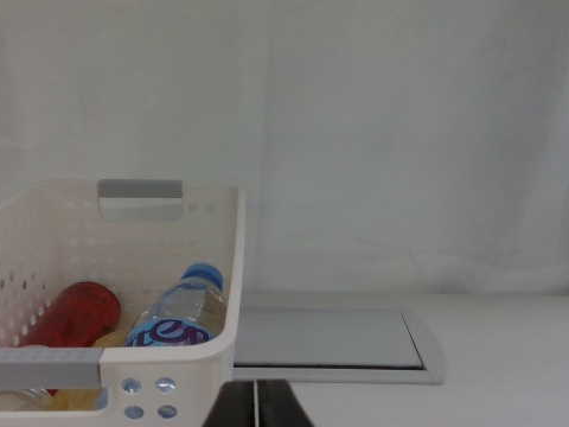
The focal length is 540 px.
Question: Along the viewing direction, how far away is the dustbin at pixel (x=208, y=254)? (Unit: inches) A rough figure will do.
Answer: roughly 20 in

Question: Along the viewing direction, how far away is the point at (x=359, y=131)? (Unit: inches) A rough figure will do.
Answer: roughly 21 in

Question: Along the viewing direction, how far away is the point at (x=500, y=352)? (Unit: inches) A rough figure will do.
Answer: roughly 19 in

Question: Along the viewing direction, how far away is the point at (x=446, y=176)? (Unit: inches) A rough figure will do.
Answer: roughly 22 in

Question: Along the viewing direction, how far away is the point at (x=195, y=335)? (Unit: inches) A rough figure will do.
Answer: roughly 14 in

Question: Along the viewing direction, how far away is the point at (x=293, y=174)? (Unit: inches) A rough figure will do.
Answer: roughly 22 in

